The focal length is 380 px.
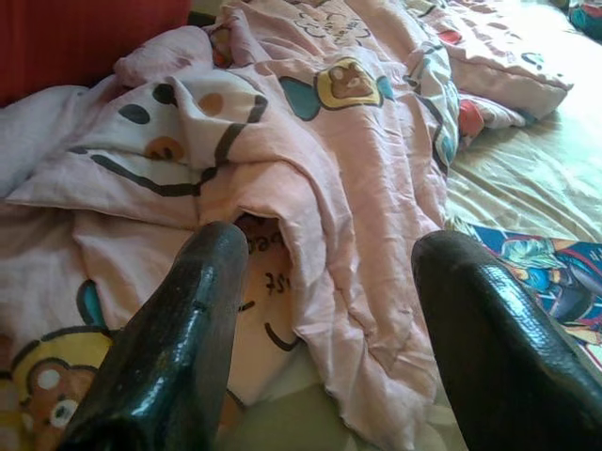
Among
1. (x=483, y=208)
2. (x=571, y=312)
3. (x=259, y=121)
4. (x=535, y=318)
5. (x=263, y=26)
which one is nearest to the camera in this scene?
(x=535, y=318)

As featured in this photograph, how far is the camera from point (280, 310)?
0.258m

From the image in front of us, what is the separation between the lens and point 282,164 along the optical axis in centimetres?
25.1

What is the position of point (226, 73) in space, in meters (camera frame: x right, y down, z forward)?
(-0.062, -0.132, 0.327)

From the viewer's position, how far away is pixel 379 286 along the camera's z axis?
295 mm

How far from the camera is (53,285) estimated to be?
22.7 cm

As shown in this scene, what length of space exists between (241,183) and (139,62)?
0.721 ft

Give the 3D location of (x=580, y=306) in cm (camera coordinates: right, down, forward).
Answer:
(27.7, 7.8, 36.2)

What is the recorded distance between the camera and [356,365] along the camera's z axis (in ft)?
0.886

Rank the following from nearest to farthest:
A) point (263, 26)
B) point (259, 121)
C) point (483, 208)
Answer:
1. point (259, 121)
2. point (483, 208)
3. point (263, 26)

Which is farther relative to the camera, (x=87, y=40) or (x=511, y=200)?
(x=511, y=200)

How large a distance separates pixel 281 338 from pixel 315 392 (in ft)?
0.172

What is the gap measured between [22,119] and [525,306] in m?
0.382

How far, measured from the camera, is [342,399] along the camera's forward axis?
0.265 m

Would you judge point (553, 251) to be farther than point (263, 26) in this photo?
No

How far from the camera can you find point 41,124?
32.0 cm

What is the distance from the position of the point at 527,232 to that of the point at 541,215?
0.152 ft

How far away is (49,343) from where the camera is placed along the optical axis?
21.4cm

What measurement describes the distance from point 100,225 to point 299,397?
7.23 inches

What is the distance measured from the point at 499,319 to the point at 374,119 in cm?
32.9

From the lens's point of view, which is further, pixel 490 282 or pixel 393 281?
pixel 393 281

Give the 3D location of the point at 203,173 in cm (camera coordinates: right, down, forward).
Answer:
(-7.4, -4.2, 29.9)

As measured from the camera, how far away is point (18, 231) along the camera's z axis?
239mm
